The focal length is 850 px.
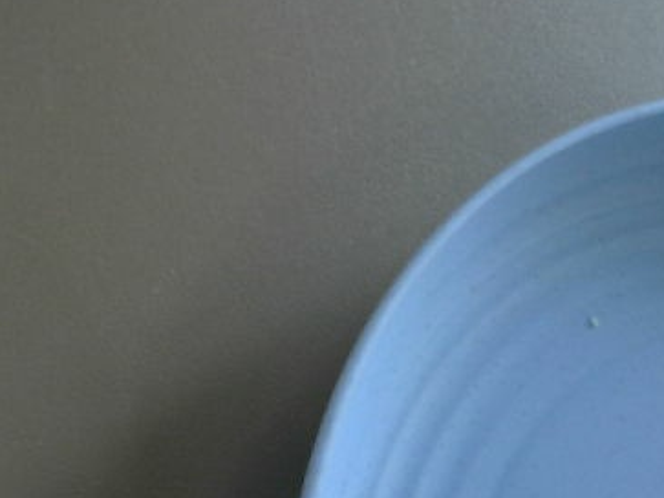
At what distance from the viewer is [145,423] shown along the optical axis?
0.534 feet

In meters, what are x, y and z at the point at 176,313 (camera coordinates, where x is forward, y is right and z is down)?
(0.168, -0.031, 0.013)

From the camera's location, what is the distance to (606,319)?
0.190 metres

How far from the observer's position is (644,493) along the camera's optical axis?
0.186m

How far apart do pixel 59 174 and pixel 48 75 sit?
2.1cm

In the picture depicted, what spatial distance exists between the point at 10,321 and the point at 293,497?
65mm

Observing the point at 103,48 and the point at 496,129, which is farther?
the point at 496,129

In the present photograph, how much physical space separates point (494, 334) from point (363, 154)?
4.7 cm

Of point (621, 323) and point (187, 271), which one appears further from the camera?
point (621, 323)

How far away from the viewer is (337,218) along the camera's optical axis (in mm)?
182

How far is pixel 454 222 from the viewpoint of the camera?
6.74 inches

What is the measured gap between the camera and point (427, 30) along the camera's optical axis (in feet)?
0.644

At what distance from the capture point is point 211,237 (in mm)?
173

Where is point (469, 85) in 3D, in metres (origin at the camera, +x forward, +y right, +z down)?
(0.197, 0.031, -0.037)

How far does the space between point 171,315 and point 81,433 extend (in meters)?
0.028

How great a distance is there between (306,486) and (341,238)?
0.050 meters

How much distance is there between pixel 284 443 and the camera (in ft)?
0.557

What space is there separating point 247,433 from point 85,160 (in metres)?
0.064

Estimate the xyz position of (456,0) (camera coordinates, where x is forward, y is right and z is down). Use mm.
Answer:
(200, 29, -58)

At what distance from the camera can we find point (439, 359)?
175 millimetres

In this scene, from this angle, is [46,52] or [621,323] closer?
[46,52]
